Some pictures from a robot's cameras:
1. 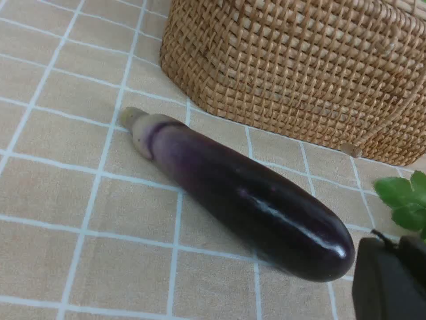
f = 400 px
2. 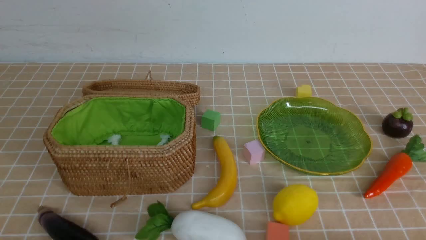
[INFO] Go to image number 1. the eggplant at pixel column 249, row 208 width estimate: 3.8 centimetres
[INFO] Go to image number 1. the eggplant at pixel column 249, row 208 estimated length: 17.1 centimetres
